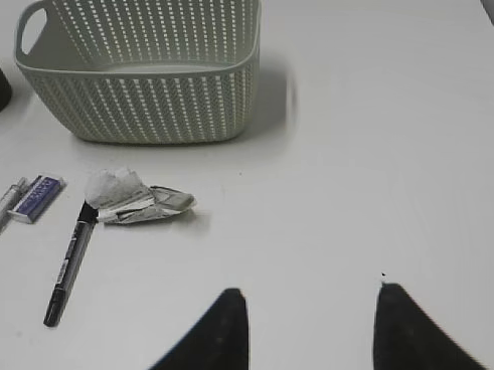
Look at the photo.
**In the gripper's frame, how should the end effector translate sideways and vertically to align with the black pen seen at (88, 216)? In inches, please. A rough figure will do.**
Left by 7 inches; down by 4 inches.

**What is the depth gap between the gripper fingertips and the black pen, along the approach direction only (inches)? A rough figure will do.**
About 11 inches.

